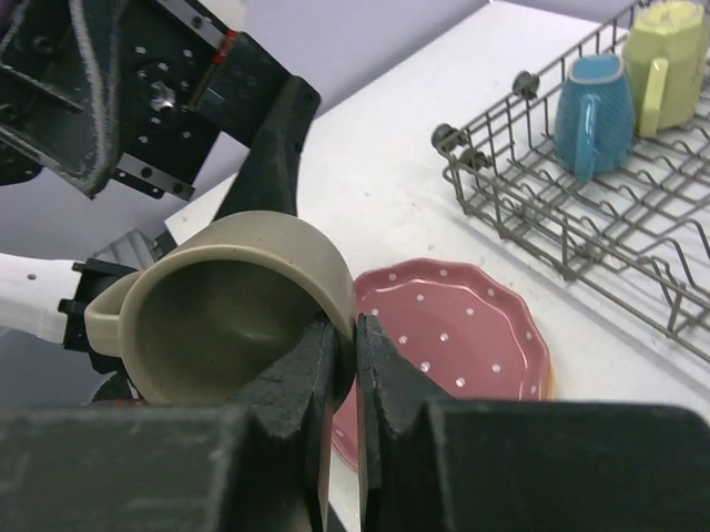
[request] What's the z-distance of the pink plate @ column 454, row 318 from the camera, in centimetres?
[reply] Somewhere near 42.1 centimetres.
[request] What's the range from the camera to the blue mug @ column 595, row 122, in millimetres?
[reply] 470 millimetres, roughly.
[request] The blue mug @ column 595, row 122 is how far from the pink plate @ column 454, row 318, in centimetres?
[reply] They're about 24.5 centimetres apart.
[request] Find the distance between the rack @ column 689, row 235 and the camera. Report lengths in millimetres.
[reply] 454 millimetres from the camera.
